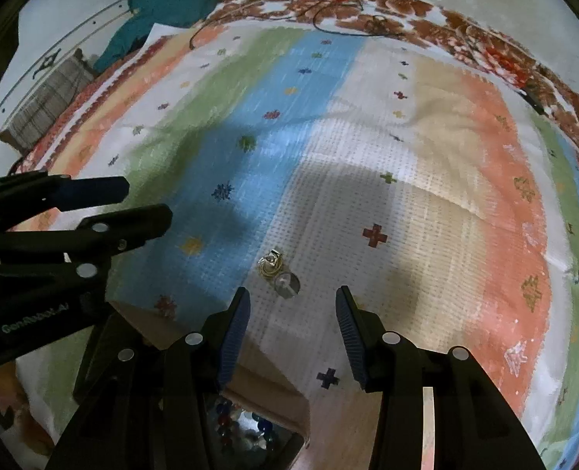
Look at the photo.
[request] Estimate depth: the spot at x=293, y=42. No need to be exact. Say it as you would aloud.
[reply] Three hundred thirty-one millimetres
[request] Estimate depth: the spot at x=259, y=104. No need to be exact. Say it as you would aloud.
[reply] Two hundred fifty-seven millimetres
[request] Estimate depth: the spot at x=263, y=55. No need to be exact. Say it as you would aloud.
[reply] Three hundred fifteen millimetres
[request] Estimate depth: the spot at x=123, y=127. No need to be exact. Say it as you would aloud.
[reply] Two hundred seventy-four millimetres
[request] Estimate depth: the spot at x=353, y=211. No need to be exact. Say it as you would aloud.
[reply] One hundred eighty-seven millimetres
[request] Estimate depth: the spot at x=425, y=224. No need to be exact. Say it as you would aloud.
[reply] One hundred seventy-five millimetres
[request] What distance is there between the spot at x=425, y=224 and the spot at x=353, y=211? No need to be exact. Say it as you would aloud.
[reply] Sixty-three millimetres
